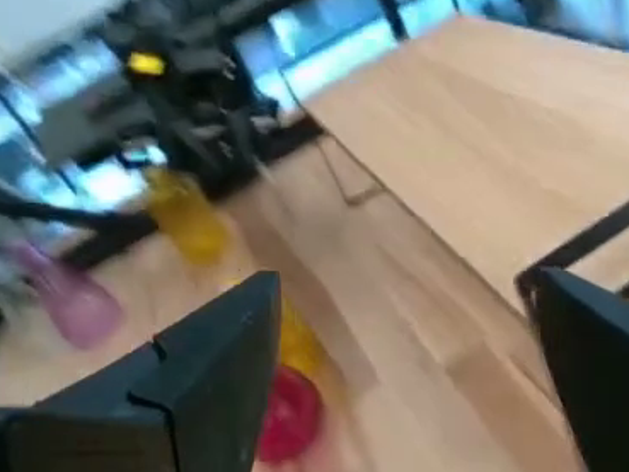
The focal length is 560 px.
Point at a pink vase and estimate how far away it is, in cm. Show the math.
Position in the image: (82, 307)
Opposite edges: (17, 245), (109, 337)
Size in pixels = sqrt((109 - 17)^2 + (337 - 245)^2) = 130 px
True size ≈ 14.1 cm
Depth = focal length * true size / size in pixels = 560 * 14.1 / 130 = 60.7 cm
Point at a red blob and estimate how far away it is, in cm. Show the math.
Position in the image: (294, 408)
Opposite edges: (282, 460), (302, 376)
Size in pixels = sqrt((302 - 282)^2 + (460 - 376)^2) = 86 px
True size ≈ 6.0 cm
Depth = focal length * true size / size in pixels = 560 * 6.0 / 86 = 39.1 cm
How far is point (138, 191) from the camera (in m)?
0.866
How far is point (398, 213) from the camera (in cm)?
59.8
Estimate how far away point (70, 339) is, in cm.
62.7
